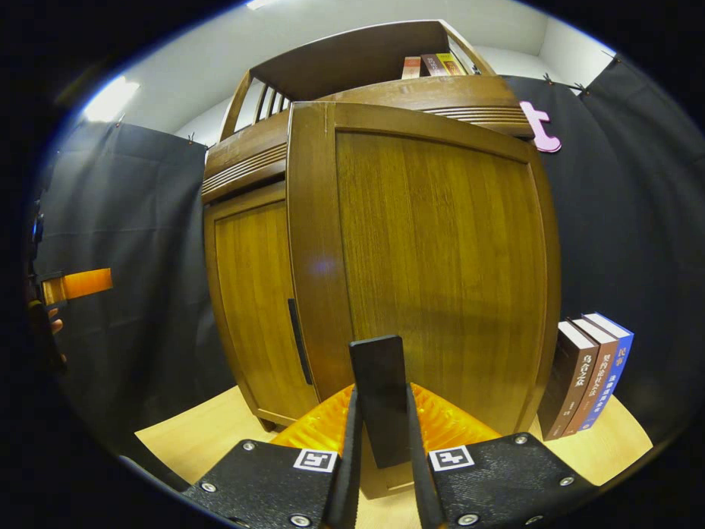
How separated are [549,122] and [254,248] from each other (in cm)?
89.2

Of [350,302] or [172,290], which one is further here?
[172,290]

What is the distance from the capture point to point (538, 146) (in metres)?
0.473

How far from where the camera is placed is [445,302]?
163 millimetres

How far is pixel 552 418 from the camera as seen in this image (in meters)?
0.225

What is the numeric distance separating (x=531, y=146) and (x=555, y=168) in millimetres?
504

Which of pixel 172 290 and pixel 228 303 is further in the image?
pixel 172 290

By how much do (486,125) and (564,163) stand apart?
1.818 feet

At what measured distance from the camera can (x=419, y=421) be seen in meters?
0.086

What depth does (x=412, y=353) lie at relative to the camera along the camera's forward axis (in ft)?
0.522

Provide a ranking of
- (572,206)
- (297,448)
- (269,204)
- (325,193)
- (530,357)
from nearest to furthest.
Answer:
1. (297,448)
2. (325,193)
3. (530,357)
4. (269,204)
5. (572,206)

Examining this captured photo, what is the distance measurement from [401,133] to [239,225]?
0.275 m

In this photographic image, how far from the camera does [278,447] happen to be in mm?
62

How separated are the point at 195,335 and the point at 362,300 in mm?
1093

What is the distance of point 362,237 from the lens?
6.14 inches

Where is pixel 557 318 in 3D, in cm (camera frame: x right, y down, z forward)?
(22.2, 6.5, 19.0)

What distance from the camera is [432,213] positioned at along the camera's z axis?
0.531 feet

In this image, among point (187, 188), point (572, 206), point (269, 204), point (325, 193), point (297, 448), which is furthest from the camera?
point (187, 188)

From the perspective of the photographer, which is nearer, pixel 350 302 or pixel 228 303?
pixel 350 302

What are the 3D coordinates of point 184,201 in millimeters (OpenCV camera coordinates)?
(-743, -316, 846)

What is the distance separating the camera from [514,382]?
184 millimetres

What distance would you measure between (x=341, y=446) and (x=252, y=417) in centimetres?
59.1

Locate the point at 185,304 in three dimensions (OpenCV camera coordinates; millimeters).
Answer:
(-747, 189, 883)
